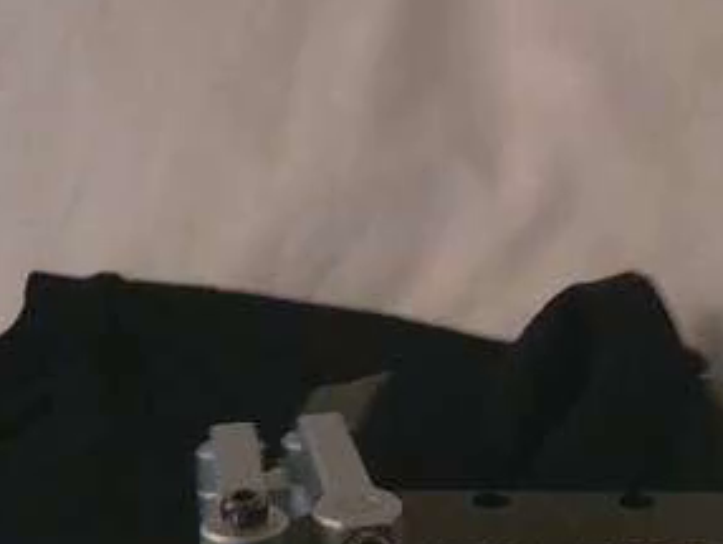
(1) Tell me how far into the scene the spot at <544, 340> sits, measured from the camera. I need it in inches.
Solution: 8.9
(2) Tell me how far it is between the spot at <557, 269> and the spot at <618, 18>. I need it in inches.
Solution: 3.1
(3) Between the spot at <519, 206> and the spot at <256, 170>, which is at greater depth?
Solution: spot at <256, 170>
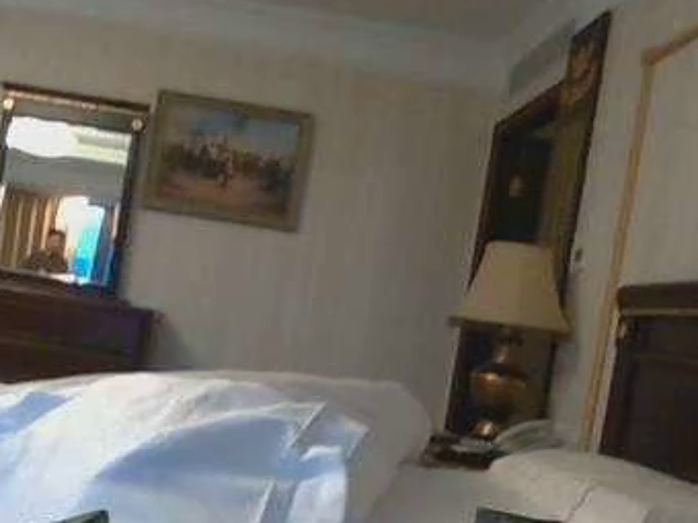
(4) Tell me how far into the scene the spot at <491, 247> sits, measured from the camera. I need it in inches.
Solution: 119.9
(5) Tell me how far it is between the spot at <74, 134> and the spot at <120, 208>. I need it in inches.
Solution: 16.8
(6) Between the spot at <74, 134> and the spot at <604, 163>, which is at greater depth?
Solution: spot at <74, 134>
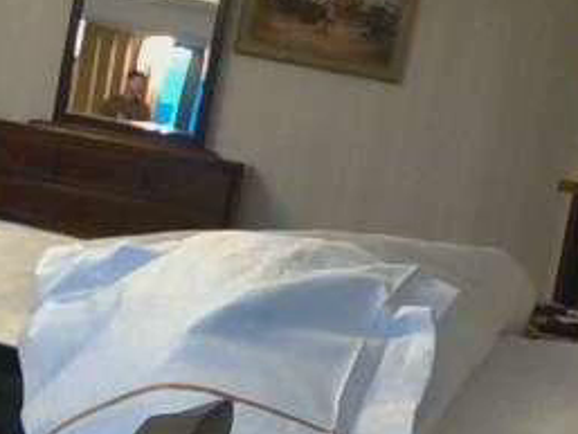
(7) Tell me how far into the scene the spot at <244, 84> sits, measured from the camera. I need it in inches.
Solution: 164.8
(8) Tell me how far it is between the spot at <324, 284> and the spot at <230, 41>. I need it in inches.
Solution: 140.6
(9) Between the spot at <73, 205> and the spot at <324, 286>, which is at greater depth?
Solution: spot at <73, 205>
